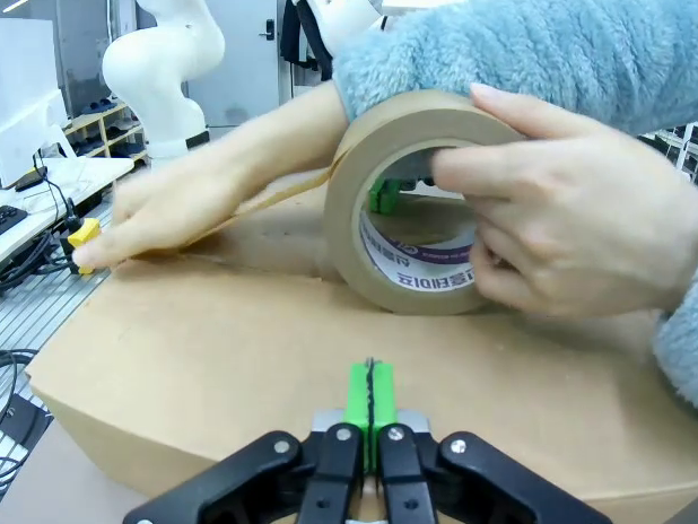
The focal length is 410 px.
The actual distance between the spot at x=614, y=471 and the spot at x=122, y=78 is close to 66.3 cm.
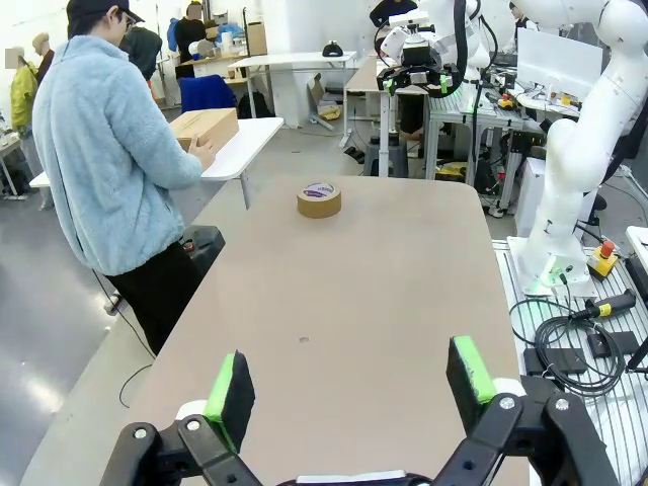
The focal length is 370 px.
The actual distance between the box seen at x=206, y=126 and the spot at x=203, y=85 is close to 224.5 cm.
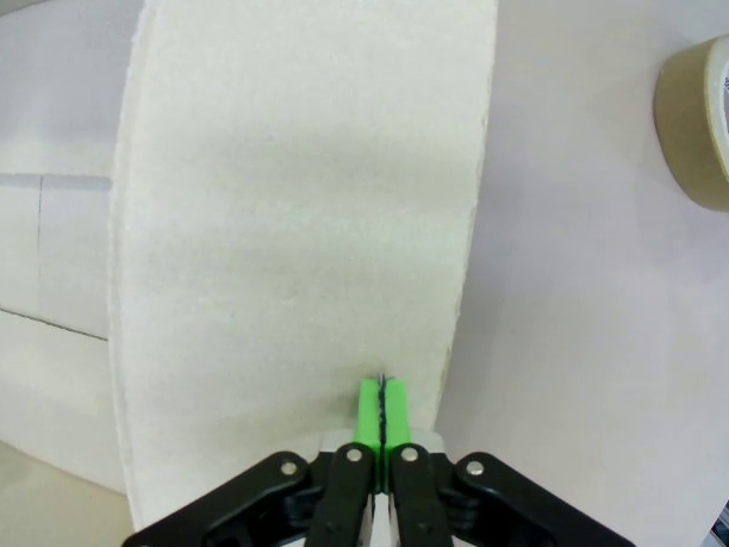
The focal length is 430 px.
The actual distance between the tape roll seen at x=703, y=123 and the spot at x=236, y=228 is close to 22.8 cm.
